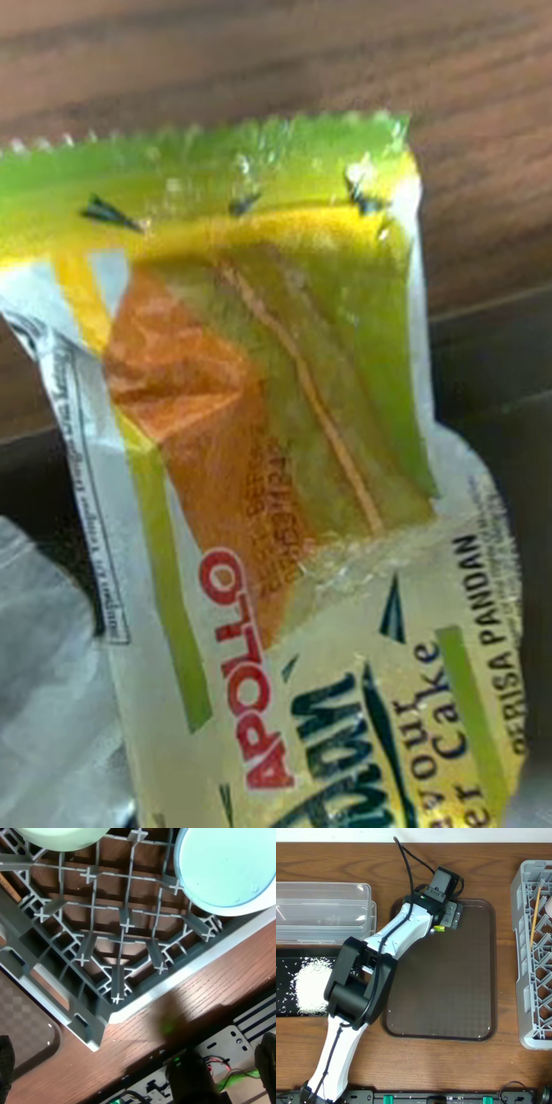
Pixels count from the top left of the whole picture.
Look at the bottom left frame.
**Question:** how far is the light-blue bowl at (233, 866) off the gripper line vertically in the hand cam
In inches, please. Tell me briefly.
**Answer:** Looks like 2.4 in up.

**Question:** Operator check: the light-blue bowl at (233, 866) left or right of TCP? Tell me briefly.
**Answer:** Easy: right.

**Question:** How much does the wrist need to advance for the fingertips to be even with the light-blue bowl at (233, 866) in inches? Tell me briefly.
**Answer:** About 5.7 in along the axis.

